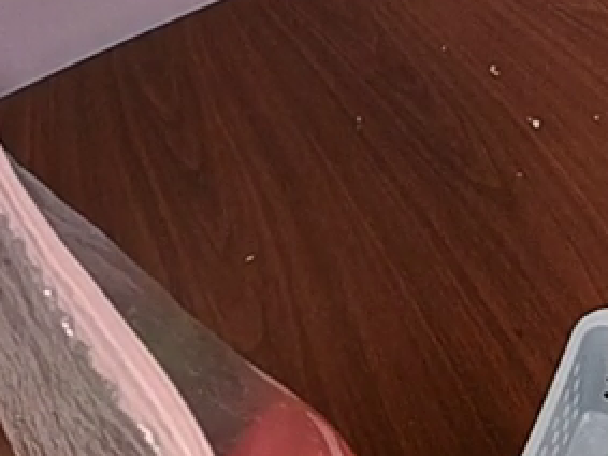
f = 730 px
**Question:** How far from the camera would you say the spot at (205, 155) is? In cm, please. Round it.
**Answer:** Close to 60cm.

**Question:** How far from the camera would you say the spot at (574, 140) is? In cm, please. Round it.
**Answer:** Close to 51cm.

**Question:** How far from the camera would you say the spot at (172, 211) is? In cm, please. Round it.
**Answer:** Close to 56cm.

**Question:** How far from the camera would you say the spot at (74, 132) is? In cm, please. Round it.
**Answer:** Close to 67cm.

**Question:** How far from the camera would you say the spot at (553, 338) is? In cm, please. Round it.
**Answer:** Close to 42cm.

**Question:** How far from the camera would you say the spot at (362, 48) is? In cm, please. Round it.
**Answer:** Close to 64cm.

